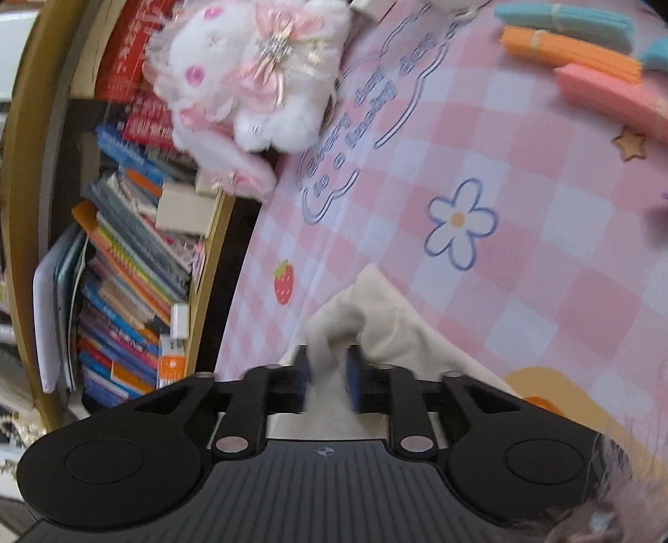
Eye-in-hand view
Question: How far back from the lens is the spot at pixel (451, 27)? Roughly is fine.
Answer: 149 mm

Question: Is the spot at pixel (184, 286) farther from the camera than the spot at pixel (318, 164), or is it the other way around?
Answer: the spot at pixel (184, 286)

Question: Give the range difference of the spot at pixel (231, 67) relative to the spot at pixel (569, 216). Roughly is fine.
Answer: 101 mm

